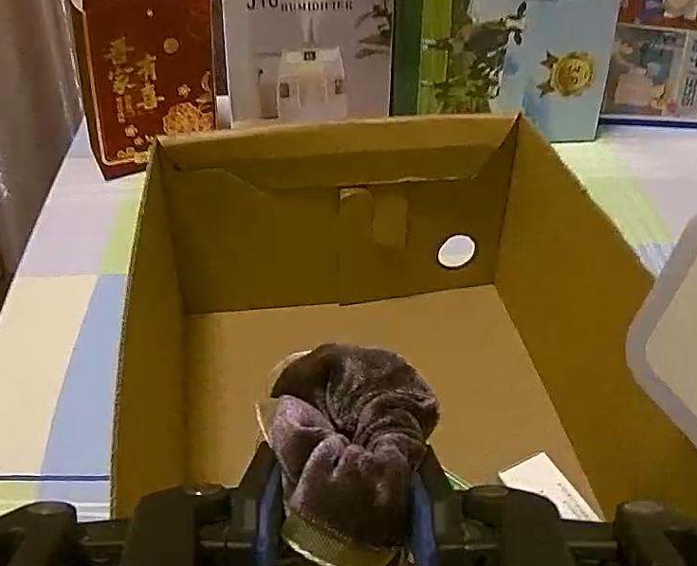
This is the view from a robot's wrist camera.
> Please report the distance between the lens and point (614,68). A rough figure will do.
0.63 m.
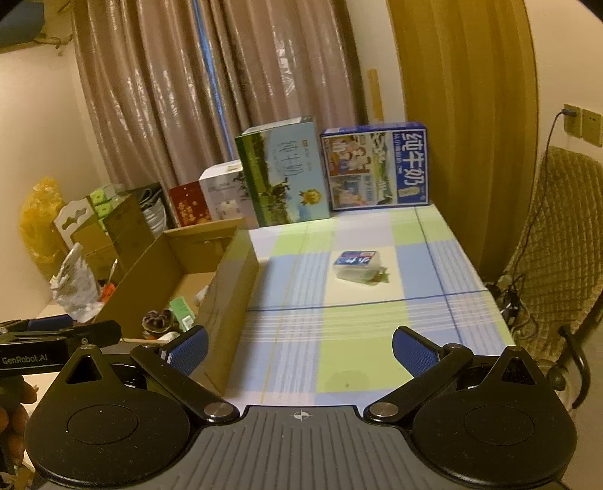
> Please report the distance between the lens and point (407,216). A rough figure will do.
0.71 m.
